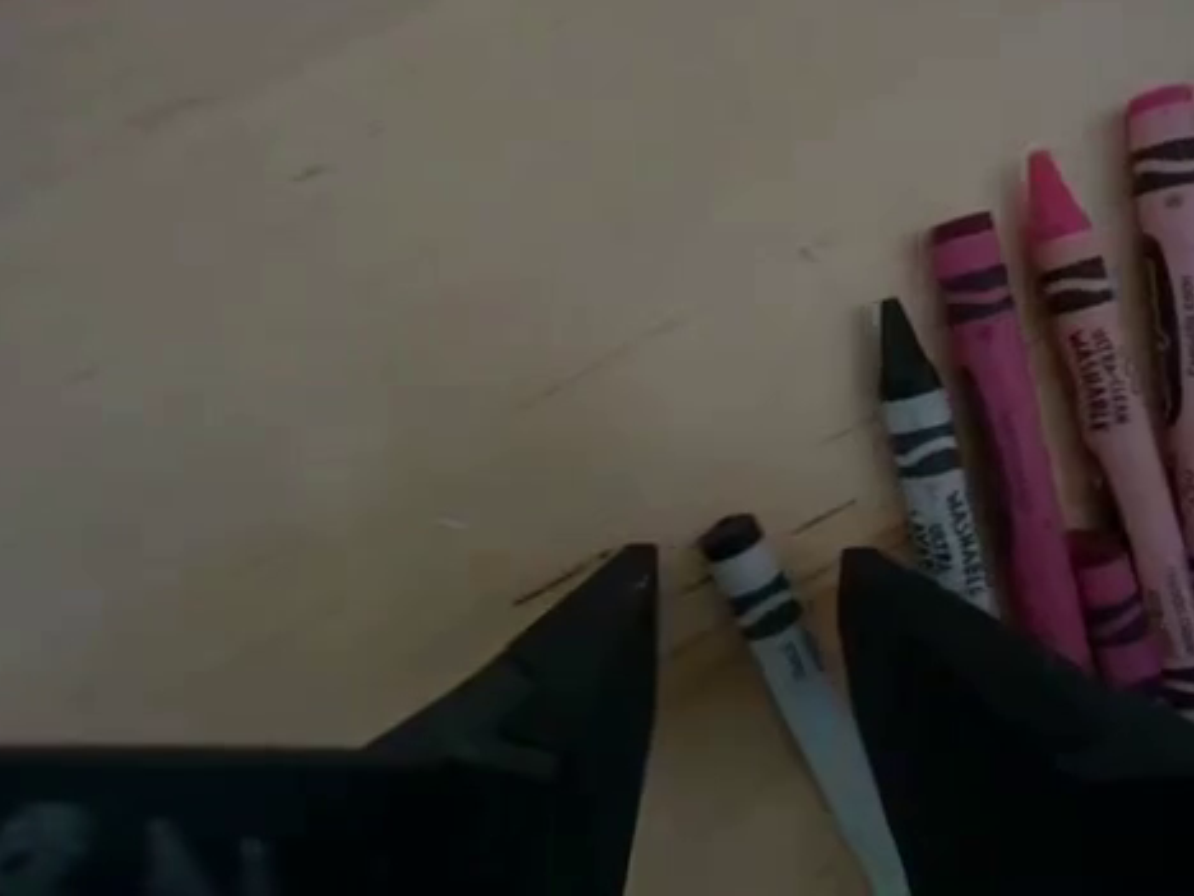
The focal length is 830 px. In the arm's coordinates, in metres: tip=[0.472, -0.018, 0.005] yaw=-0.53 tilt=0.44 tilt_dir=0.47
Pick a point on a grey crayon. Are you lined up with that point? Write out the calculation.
Grey crayon: at (781, 667)
Spot straight below the gripper: (755, 588)
Gap right in the image ≈ 0.003 m
Gap up in the image ≈ -0.011 m
Image right, in the arm's axes = (cos(yaw), sin(yaw)) = (cos(-0.53), sin(-0.53)) = (0.863, -0.506)
Image up, in the arm's axes = (-sin(yaw), cos(yaw)) = (0.506, 0.863)
Move = gap right * image right + gap up * image up = 0.003 * (0.863, -0.506) + (-0.011) * (0.506, 0.863) = (-0.003, -0.011) m
New position = tip + move = (0.472, -0.018) + (-0.003, -0.011) = (0.469, -0.029) m
Length of the move = sqrt((-0.003)^2 + (-0.011)^2) = 0.011 m
Lined up (within 0.02 m)? 0.011 < 0.02, so yes
